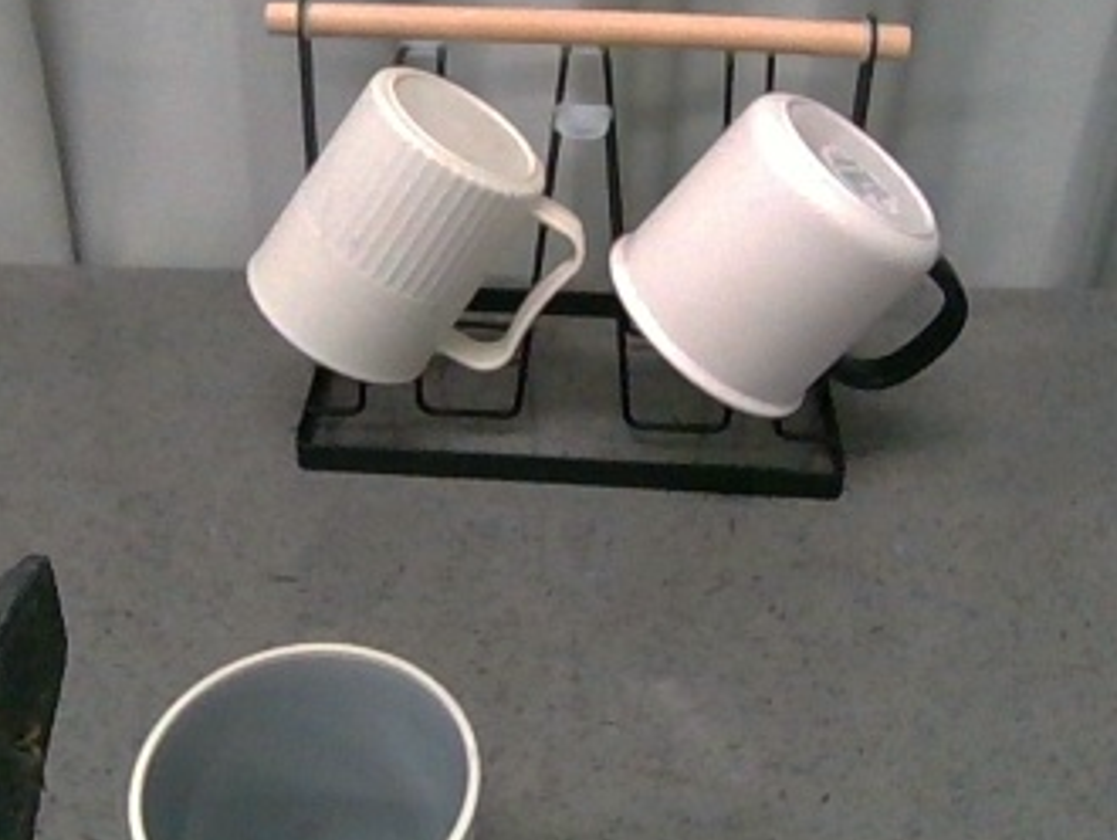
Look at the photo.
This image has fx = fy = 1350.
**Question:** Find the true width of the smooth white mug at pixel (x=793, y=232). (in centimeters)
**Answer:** 10.7 centimeters wide.

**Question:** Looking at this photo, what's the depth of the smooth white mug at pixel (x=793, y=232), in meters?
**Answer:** Estimated at 0.458 meters.

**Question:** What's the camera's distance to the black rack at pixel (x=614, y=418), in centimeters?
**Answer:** The black rack at pixel (x=614, y=418) sits about 58.5 centimeters away.

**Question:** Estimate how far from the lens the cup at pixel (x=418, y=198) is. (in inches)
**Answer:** 18.7 inches.

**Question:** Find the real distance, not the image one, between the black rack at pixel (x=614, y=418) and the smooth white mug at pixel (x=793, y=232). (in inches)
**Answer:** About 6.1 inches apart.

